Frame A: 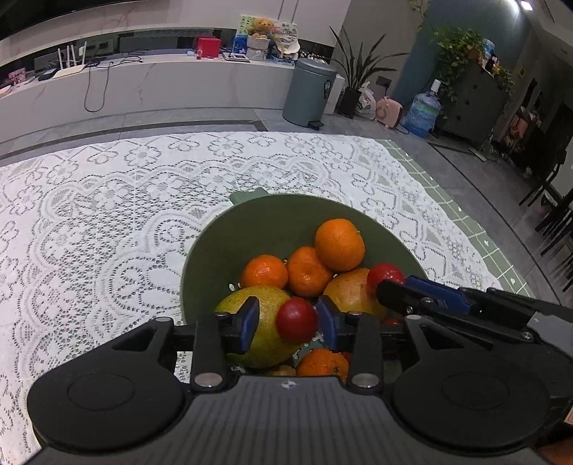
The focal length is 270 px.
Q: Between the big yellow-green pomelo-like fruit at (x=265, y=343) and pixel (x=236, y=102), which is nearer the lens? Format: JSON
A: {"result": "big yellow-green pomelo-like fruit at (x=265, y=343)"}
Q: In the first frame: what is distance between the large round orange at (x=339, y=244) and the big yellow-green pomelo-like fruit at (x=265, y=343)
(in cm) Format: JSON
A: {"result_cm": 10.2}
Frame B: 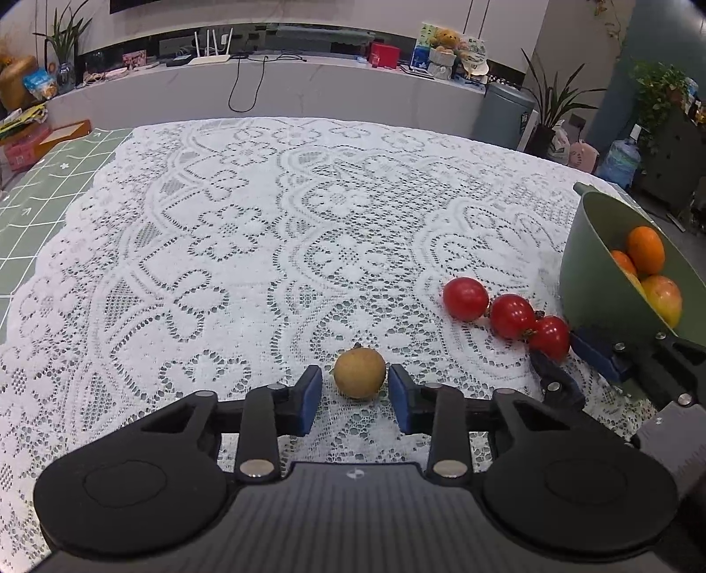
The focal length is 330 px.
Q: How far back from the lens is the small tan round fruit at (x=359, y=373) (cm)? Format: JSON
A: {"result_cm": 15.5}
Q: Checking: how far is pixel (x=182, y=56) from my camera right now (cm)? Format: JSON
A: {"result_cm": 118.0}
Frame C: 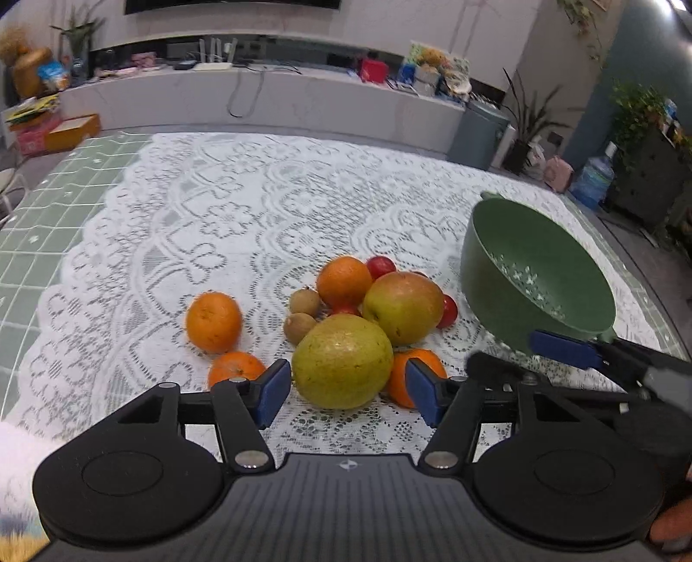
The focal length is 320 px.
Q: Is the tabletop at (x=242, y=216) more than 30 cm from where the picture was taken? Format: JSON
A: {"result": true}
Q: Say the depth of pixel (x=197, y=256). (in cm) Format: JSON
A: {"result_cm": 29.9}
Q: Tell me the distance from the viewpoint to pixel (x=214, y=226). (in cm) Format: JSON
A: {"result_cm": 33.4}
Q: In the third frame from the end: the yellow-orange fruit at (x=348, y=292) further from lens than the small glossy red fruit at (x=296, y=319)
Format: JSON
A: {"result": true}
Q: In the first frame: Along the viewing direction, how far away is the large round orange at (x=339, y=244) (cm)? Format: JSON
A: {"result_cm": 22.4}
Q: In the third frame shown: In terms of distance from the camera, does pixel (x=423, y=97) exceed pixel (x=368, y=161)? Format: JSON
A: {"result": true}
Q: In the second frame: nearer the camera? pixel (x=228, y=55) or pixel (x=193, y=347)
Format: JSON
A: {"result": "pixel (x=193, y=347)"}
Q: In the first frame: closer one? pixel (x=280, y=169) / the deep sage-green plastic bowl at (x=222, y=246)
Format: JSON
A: {"result": "deep sage-green plastic bowl at (x=222, y=246)"}
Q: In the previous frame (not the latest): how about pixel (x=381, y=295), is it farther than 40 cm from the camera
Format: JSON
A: {"result": false}
